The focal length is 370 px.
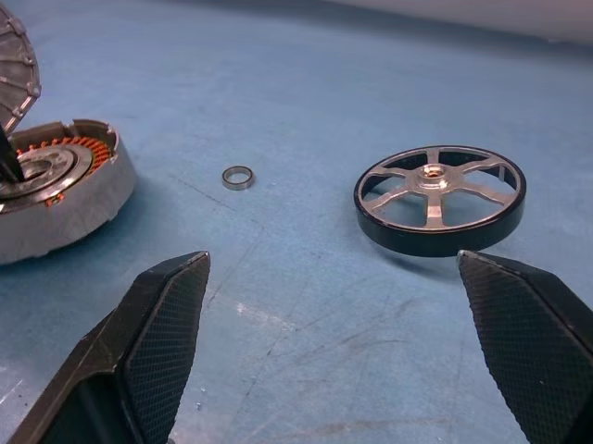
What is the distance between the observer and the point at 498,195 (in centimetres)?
17.5

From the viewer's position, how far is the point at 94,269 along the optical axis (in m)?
0.186

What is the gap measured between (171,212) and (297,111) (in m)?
0.137

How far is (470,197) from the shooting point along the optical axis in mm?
220

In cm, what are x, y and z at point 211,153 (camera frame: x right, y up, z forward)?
(-5.8, 4.9, 25.6)

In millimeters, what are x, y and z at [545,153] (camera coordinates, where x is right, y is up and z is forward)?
(175, 48, 252)

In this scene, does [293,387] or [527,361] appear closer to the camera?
[527,361]

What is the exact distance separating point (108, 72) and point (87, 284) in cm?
25.4

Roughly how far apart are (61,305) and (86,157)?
0.272ft

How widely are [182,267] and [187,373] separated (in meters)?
0.025

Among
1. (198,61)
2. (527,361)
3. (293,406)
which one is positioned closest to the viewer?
(527,361)

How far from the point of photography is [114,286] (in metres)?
0.180

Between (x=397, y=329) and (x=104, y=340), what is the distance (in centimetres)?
13.0

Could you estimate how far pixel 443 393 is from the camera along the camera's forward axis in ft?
0.468

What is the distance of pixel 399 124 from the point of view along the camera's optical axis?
0.280m

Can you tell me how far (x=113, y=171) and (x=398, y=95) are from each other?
0.235 meters

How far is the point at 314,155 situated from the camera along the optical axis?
253mm

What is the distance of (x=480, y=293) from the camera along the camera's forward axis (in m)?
0.093

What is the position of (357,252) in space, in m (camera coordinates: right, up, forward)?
(0.034, -0.016, 0.194)

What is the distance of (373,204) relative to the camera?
0.196 m

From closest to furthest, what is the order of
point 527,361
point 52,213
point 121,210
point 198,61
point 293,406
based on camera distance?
1. point 527,361
2. point 293,406
3. point 52,213
4. point 121,210
5. point 198,61

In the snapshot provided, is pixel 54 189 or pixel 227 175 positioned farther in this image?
pixel 227 175

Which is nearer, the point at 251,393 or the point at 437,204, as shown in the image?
the point at 251,393
